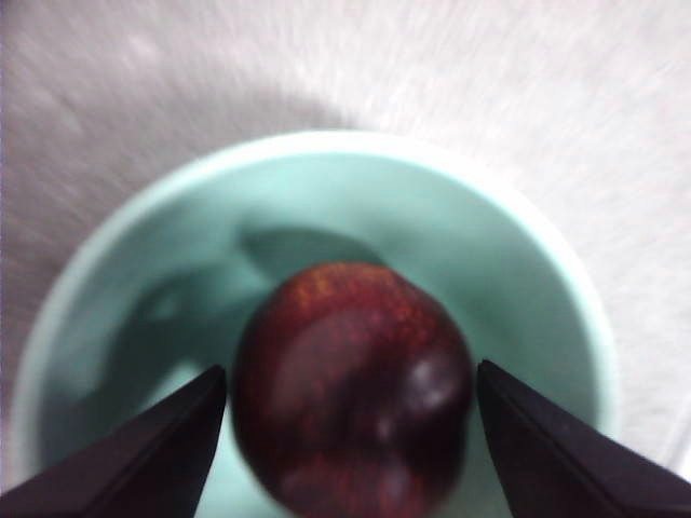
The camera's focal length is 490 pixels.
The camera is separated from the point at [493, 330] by 13 cm.
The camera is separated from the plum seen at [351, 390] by 10 cm.
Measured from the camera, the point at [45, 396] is 10 cm away.
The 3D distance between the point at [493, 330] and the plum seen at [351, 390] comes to 5 cm.
